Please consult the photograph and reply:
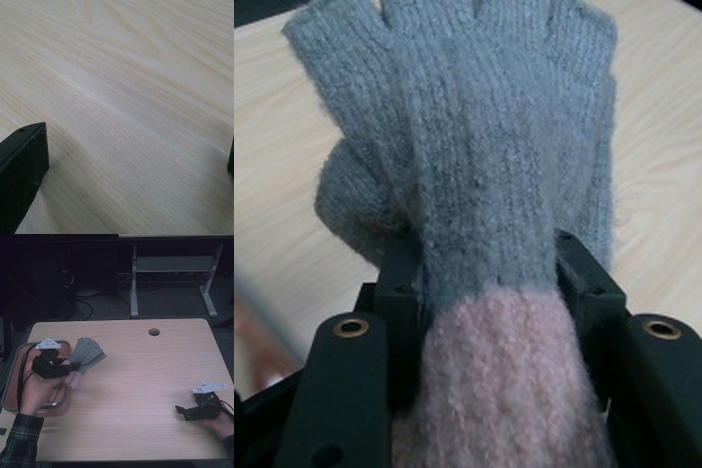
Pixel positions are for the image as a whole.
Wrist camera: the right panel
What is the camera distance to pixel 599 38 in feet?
0.417

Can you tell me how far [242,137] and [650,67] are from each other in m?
0.381

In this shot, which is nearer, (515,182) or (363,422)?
(363,422)

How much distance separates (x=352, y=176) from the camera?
0.106 m

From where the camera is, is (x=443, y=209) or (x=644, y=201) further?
(x=644, y=201)

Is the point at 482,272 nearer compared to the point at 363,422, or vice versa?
the point at 363,422

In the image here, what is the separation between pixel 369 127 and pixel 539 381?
0.218ft

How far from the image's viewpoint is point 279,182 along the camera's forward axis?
0.937ft

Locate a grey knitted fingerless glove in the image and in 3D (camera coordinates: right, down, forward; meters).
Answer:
[478, 137], at (0.002, -0.020, 0.088)

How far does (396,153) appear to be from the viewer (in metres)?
0.096

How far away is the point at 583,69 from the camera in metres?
0.120

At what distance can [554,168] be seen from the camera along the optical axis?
10.0 centimetres

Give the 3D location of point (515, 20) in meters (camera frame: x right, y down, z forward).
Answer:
(0.013, -0.058, 0.115)

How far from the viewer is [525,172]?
90 millimetres

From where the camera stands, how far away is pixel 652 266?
0.296 m

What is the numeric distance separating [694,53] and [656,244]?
26.7 cm

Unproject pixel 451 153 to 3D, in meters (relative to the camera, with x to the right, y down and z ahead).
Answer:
(-0.004, -0.017, 0.089)

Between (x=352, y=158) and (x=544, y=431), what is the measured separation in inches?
3.04
